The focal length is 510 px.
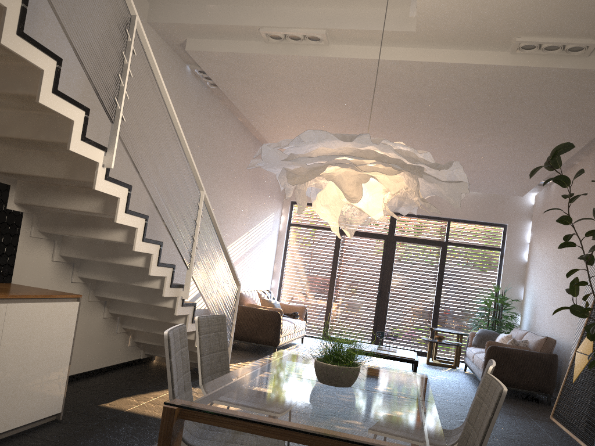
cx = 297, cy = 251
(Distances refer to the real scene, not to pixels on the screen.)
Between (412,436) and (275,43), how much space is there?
14.2 ft

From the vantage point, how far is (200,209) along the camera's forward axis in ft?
15.3

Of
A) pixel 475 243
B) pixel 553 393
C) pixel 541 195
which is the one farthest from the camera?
pixel 475 243

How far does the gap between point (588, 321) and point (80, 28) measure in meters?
6.01

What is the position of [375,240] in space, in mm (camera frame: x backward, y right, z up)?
(-11083, 1671, 241)

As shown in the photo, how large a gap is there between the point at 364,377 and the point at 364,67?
343 cm

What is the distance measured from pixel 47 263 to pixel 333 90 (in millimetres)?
3575

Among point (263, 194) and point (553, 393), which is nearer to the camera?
point (553, 393)

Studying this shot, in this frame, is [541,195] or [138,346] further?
[541,195]

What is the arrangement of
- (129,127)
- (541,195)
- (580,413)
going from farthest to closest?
(541,195) → (580,413) → (129,127)

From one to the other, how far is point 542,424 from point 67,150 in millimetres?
5494

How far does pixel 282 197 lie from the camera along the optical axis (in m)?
11.2

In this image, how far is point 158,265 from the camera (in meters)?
4.13

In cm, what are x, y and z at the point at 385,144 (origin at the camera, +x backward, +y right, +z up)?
(-231, 39, 48)

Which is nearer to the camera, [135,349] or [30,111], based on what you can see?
[30,111]

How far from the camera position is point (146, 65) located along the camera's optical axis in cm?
349

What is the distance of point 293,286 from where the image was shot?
447 inches

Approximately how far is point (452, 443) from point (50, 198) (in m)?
3.07

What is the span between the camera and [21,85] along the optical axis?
2739mm

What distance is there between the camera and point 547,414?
6338 mm

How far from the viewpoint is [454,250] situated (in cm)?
1073

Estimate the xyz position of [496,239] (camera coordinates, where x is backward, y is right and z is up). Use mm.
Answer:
(-10578, 4091, 242)

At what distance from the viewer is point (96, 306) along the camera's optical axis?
4.93 metres
